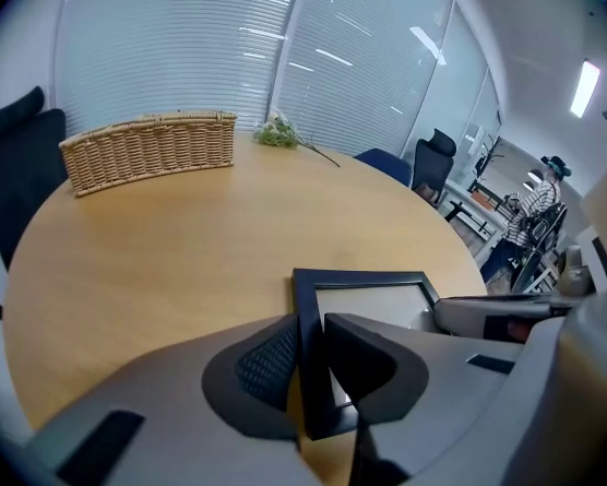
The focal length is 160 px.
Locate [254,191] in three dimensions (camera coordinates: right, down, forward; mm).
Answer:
(-73, -76, 234)

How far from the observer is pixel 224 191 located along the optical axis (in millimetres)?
215

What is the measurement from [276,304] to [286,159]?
0.385 m

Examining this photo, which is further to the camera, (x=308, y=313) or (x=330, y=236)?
(x=330, y=236)

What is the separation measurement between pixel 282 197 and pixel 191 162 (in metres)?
0.177

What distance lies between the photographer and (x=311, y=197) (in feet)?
0.857

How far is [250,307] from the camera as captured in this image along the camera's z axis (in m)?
0.111

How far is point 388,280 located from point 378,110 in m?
1.142

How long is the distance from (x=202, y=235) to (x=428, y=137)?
70.93 inches

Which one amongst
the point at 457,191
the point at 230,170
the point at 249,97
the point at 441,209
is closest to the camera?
the point at 230,170

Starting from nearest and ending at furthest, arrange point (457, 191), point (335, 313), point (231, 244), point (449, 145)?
1. point (335, 313)
2. point (231, 244)
3. point (449, 145)
4. point (457, 191)

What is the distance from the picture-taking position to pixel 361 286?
13.6 centimetres

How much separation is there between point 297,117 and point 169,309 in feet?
2.939

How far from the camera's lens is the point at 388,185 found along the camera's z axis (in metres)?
0.468

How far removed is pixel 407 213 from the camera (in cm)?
32.2

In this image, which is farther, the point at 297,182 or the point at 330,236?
the point at 297,182

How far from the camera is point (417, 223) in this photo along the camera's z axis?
29.6 centimetres

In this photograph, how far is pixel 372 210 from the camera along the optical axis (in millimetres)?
282

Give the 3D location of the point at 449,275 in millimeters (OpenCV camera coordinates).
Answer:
(209, 50, 188)

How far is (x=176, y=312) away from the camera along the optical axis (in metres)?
0.092

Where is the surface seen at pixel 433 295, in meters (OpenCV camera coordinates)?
(0.134, 0.056, 0.140)

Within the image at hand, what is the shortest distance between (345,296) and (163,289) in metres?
0.142
